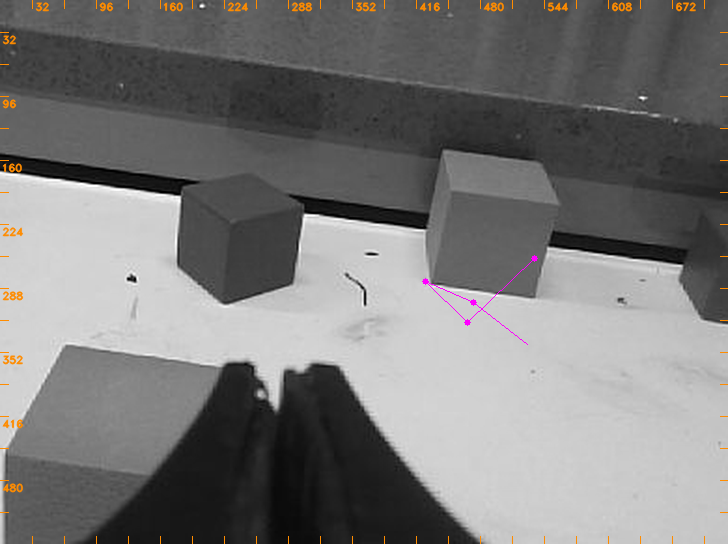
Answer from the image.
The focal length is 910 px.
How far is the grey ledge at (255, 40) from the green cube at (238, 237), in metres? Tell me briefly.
That's roughly 0.175 m.

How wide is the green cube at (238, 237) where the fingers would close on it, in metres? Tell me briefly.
Something like 0.064 m.

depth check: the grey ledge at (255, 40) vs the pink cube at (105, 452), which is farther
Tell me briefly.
The grey ledge.

